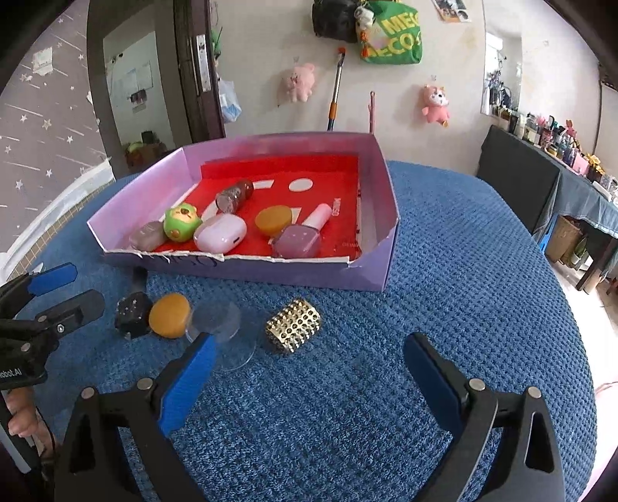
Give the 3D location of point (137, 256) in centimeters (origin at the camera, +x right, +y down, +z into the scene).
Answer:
(-16.4, -1.1, 18.3)

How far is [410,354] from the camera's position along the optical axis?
0.099 m

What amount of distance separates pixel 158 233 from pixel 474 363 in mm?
325

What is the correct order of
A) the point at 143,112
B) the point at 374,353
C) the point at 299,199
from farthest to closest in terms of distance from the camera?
the point at 143,112, the point at 299,199, the point at 374,353

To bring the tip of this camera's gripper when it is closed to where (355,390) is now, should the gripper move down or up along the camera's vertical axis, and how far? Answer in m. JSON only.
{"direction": "down", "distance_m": 0.039}

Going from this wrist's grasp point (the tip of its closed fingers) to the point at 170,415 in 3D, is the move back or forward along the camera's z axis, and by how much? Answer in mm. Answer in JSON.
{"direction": "back", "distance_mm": 71}

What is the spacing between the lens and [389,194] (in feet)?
0.528

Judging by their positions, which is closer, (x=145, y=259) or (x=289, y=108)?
(x=145, y=259)

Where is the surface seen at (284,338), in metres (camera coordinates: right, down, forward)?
(-0.015, 0.043, 0.139)

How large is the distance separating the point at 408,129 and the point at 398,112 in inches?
4.64

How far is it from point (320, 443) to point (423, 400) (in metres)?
0.068

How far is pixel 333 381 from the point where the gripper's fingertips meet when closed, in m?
0.038

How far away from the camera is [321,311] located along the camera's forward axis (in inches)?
6.79

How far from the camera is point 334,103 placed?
3.420 ft

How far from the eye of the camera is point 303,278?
178mm

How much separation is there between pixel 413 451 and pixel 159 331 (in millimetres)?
190

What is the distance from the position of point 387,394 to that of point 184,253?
0.177 metres

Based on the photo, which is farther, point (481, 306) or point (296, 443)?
point (481, 306)

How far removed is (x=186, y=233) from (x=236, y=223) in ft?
0.196

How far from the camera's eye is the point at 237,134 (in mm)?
1332

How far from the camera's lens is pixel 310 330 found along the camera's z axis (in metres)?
0.147

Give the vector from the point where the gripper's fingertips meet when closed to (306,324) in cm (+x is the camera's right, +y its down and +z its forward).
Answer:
(-0.3, -0.2, 1.4)

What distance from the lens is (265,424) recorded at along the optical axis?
116 mm

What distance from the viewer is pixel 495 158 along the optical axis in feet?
3.136

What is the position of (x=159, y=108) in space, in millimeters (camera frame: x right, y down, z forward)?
(-2504, -2662, 2693)

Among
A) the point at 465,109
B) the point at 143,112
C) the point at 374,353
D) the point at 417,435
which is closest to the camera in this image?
the point at 417,435

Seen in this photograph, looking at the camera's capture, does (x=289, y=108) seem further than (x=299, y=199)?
Yes
